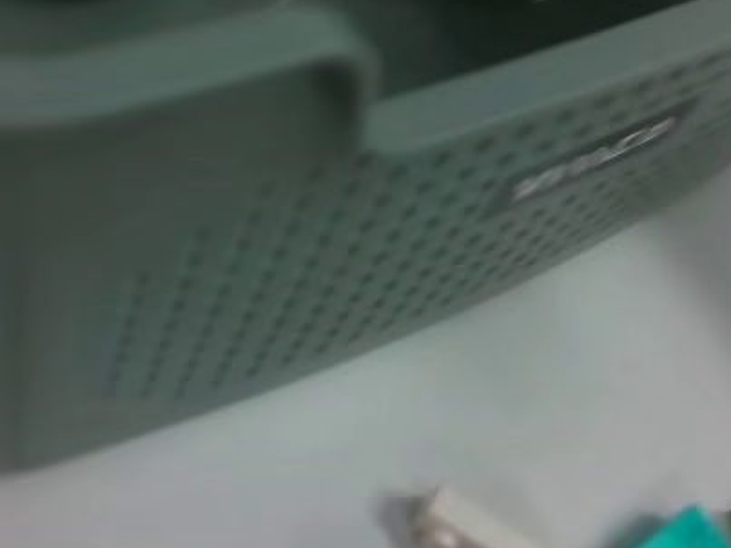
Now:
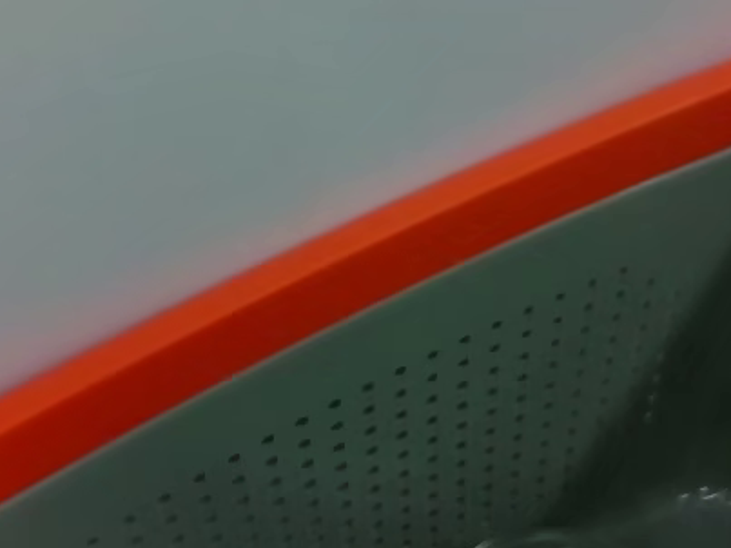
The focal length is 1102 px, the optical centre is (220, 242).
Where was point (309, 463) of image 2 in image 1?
out of view
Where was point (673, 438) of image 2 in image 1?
out of view
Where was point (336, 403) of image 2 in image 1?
out of view
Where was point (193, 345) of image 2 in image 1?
out of view
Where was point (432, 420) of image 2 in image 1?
out of view
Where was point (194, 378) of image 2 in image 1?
out of view
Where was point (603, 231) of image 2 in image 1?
out of view
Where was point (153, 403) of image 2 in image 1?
out of view
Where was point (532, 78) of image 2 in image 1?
out of view
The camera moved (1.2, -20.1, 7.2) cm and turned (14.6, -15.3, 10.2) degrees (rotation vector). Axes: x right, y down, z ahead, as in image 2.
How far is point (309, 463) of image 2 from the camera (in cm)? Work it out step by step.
Same point in image 1: out of view, so can't triangulate
Estimated depth ≈ 29.4 cm
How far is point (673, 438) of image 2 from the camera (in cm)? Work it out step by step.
Same point in image 1: out of view, so can't triangulate
Estimated depth ≈ 37.8 cm
